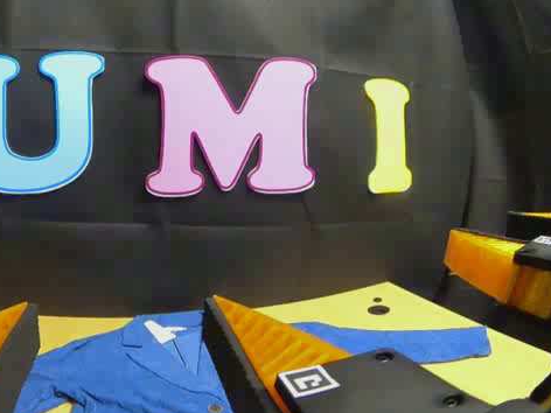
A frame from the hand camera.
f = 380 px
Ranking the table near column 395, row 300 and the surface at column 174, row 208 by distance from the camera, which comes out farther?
the table near column 395, row 300
